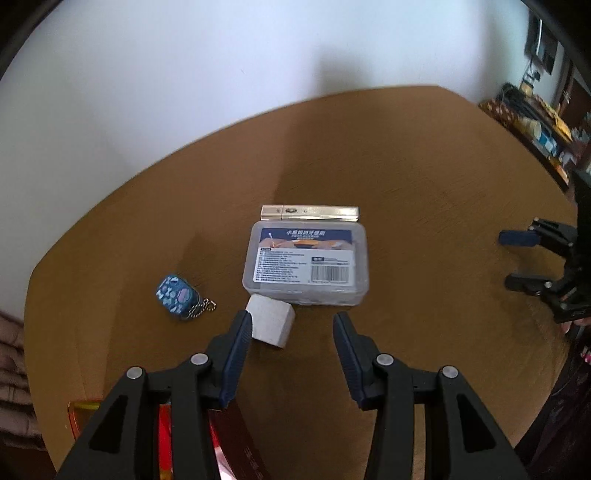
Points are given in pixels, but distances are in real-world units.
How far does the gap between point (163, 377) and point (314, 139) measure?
1.030ft

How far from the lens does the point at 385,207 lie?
0.235 meters

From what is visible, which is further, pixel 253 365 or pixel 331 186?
pixel 331 186

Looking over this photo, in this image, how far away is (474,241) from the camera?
0.217 m

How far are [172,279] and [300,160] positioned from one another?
20.2 cm

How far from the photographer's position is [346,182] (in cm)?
24.9

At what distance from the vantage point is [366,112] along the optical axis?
12.93 inches

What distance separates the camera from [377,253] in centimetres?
20.7

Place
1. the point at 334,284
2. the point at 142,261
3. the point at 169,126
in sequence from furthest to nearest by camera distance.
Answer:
1. the point at 169,126
2. the point at 142,261
3. the point at 334,284

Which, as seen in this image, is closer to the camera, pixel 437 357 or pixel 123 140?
pixel 437 357

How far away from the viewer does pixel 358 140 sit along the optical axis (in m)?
0.293

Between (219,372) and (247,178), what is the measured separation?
22.5 cm

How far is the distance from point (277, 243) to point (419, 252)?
5.91 inches

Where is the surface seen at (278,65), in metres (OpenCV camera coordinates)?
(-0.023, -0.280, 0.250)

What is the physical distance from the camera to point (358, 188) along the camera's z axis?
246 mm

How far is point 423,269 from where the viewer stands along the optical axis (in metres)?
0.200

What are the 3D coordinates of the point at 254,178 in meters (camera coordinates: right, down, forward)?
(-0.045, -0.086, 0.249)
